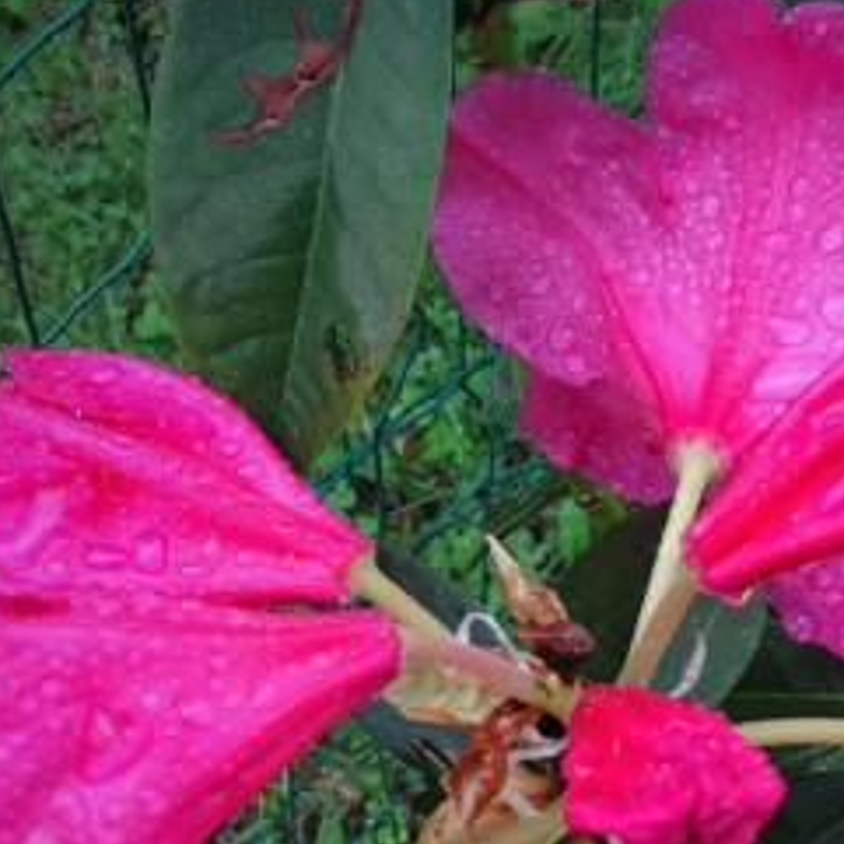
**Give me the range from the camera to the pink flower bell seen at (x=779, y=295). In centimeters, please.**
25.6 centimeters

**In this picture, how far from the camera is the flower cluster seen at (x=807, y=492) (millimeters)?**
233 millimeters

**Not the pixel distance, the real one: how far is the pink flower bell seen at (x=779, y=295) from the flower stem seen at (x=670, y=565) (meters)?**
0.027 meters

